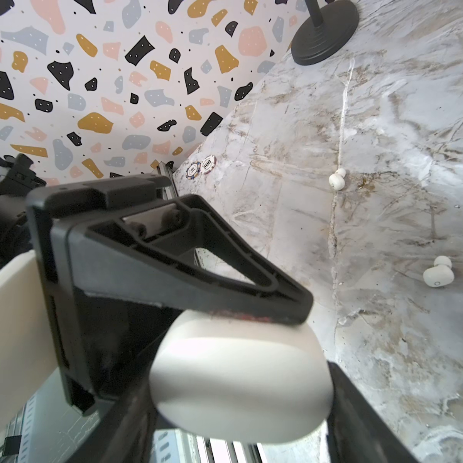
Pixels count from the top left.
estimated width of the white charging case seen at <241, 384> - 4.0 cm
physical length of the white charging case seen at <241, 384> - 5.7 cm
camera-to-white charging case seen at <241, 384> distance - 8.0 cm
